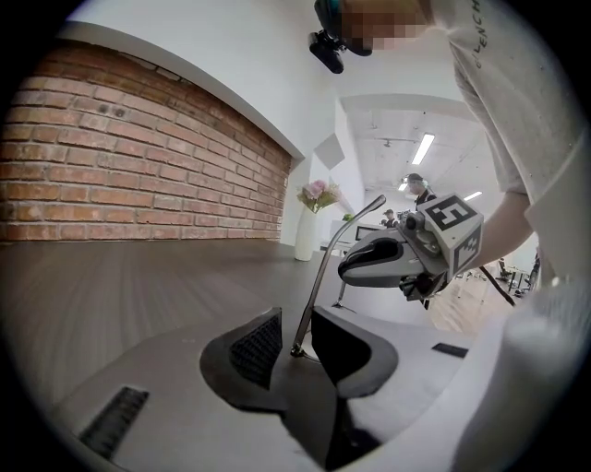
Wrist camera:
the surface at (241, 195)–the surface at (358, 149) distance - 144 inches
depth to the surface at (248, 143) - 28 inches
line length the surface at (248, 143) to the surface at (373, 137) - 125 inches
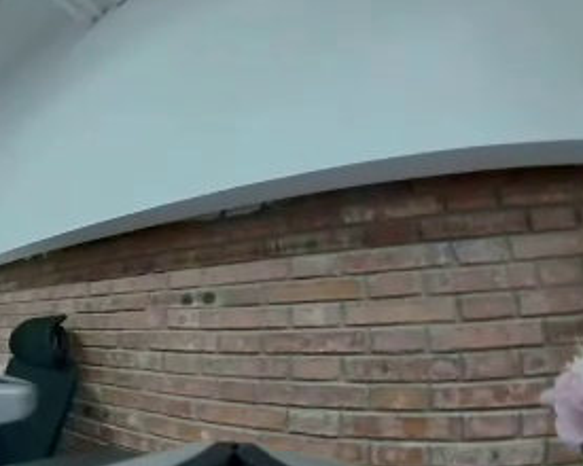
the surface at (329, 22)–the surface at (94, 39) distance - 54 inches
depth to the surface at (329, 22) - 34 inches
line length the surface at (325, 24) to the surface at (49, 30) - 85 inches
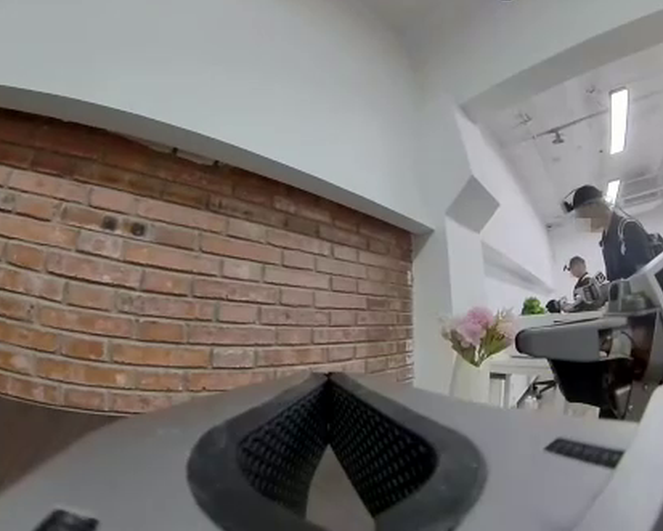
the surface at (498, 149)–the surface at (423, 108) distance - 84 inches
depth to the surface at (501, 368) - 48 inches
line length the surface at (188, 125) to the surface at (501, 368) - 71 inches
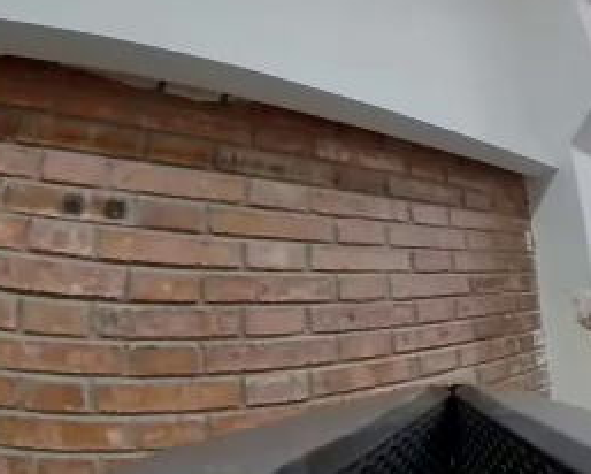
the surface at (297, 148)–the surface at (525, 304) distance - 31 inches
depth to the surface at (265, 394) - 25 inches
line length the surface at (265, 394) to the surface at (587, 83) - 46 inches
